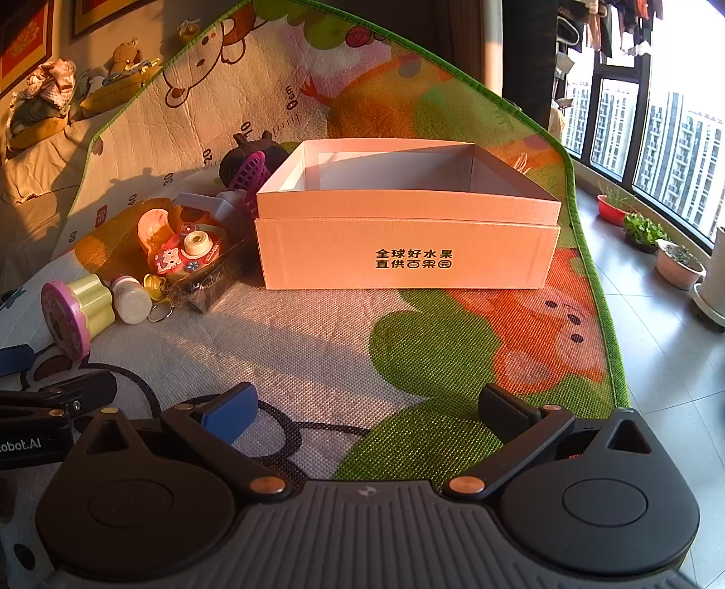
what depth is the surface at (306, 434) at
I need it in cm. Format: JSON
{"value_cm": 13.7}
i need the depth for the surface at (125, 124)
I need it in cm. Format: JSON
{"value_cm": 54.5}
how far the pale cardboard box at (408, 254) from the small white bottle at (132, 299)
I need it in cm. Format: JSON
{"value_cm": 18.2}
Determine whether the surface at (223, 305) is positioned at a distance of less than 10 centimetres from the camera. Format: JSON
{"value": false}
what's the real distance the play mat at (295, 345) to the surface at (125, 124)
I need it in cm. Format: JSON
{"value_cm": 77.1}
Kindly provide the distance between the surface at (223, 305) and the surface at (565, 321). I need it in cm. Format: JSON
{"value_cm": 22.6}
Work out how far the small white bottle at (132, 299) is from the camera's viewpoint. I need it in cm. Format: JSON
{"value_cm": 18.1}
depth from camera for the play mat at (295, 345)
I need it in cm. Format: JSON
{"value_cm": 18.1}
